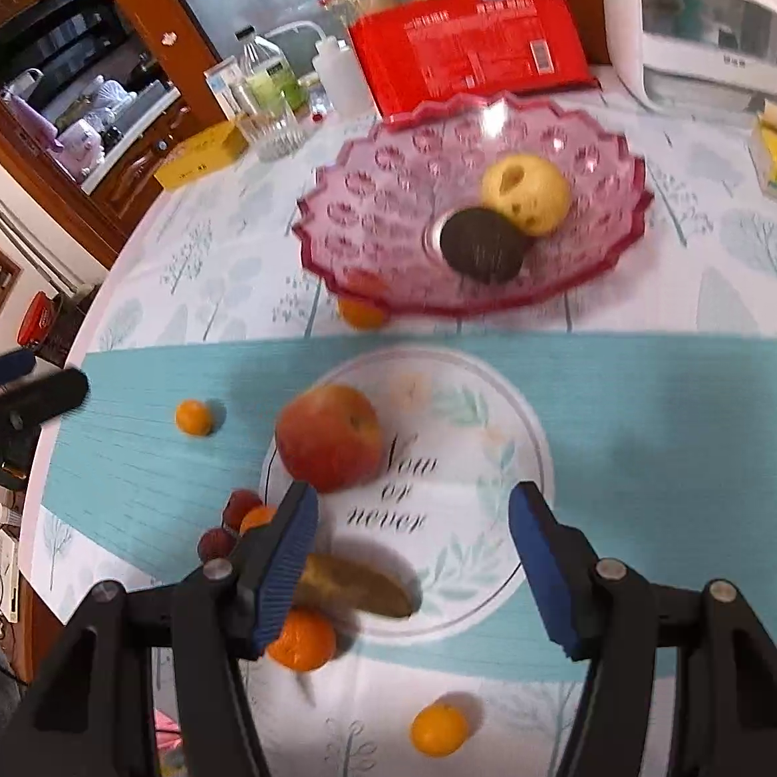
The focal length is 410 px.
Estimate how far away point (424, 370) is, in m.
0.29
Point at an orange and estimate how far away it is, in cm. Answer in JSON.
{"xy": [305, 644], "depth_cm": 19.5}
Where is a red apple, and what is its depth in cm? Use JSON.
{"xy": [328, 434], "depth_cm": 22.3}
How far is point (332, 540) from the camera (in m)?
0.25
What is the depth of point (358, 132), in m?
0.48
